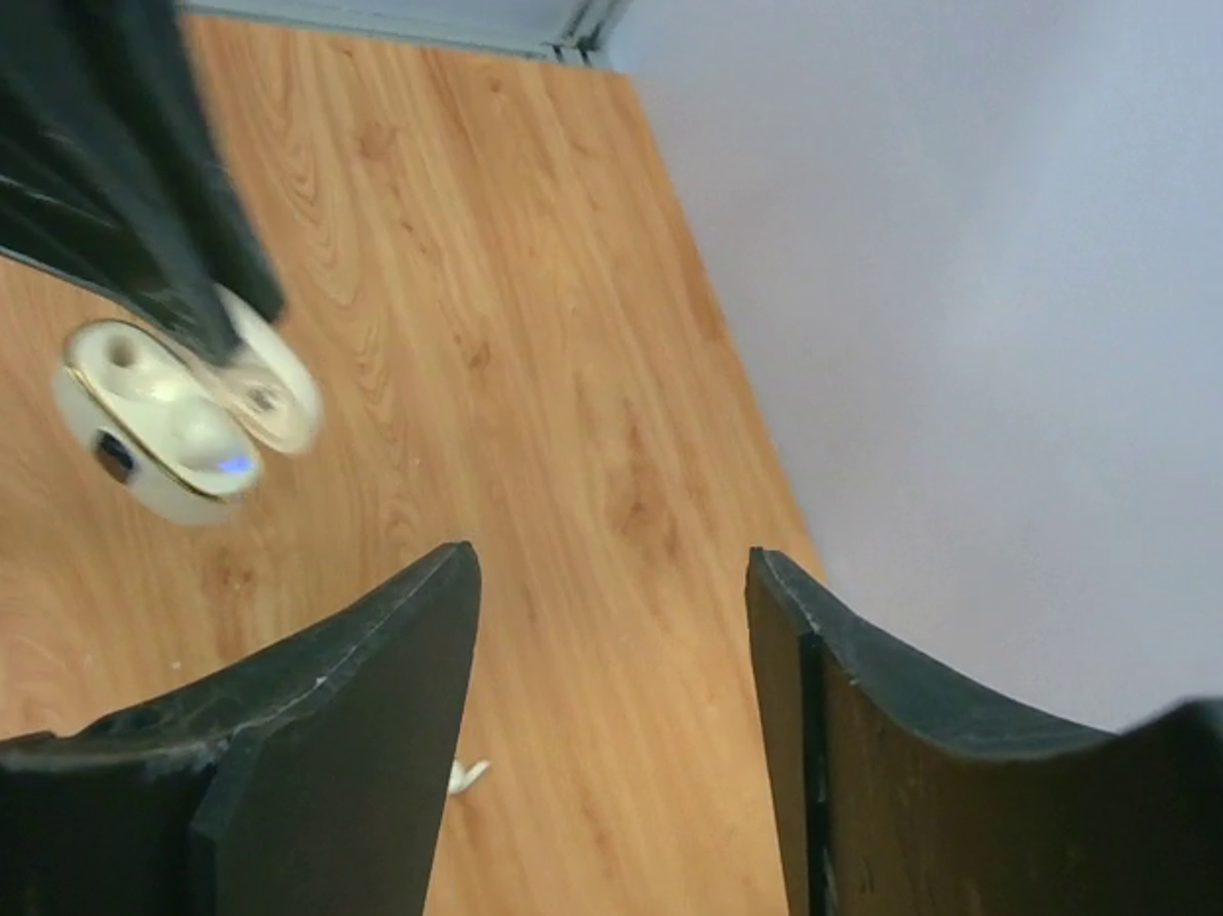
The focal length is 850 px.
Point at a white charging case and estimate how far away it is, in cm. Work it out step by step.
Location: (166, 413)
Endpoints: (102, 467), (267, 324)
Span in pixels = √((267 − 102)² + (467 − 324)²) = 218 px
True span ≈ 5.3 cm
Depth = focal length × true span / span in pixels = 850 × 5.3 / 218 = 20.7 cm
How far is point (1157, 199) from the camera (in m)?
0.460
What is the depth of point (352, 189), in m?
0.611
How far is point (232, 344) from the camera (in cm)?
20.2
